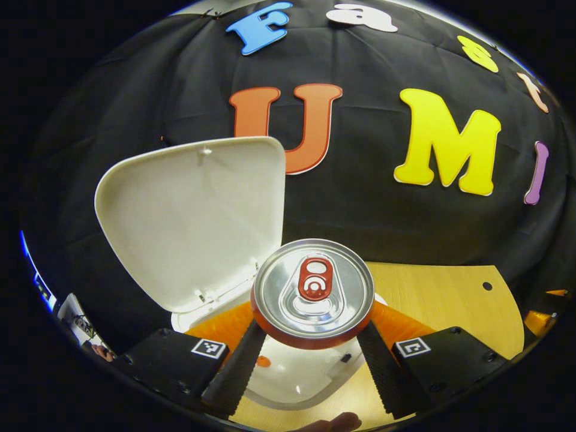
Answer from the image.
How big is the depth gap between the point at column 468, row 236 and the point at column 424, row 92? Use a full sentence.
The extra depth of the point at column 468, row 236 over the point at column 424, row 92 is 0.103 metres.
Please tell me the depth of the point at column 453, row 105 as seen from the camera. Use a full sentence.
From where the picture was taken, the point at column 453, row 105 is about 0.293 metres away.
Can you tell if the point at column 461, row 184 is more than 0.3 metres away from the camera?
yes
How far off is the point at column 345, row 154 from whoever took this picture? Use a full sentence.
In this image, the depth of the point at column 345, row 154 is roughly 0.441 metres.
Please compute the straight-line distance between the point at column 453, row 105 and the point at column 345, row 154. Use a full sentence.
The Euclidean distance from the point at column 453, row 105 to the point at column 345, row 154 measures 0.390 metres.
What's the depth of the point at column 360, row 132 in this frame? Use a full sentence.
The z-distance from the camera to the point at column 360, row 132 is 0.412 metres.
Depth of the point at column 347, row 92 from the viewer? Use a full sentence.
The point at column 347, row 92 sits 0.382 metres from the camera.
